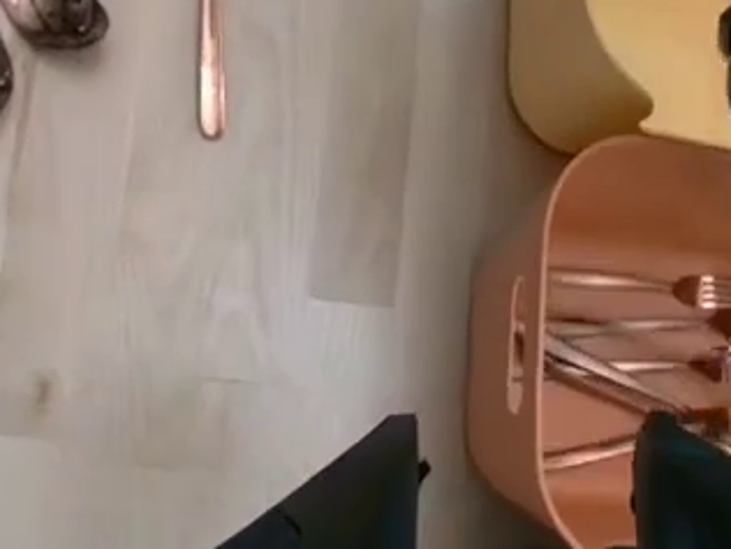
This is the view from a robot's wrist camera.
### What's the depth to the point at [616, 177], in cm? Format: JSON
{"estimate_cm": 35.1}

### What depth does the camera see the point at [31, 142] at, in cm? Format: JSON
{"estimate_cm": 37.6}

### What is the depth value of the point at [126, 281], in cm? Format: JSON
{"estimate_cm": 37.4}

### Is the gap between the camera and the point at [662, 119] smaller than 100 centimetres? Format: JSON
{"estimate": true}

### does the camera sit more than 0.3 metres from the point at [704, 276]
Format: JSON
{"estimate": true}

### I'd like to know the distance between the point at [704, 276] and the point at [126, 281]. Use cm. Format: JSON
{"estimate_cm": 33.4}

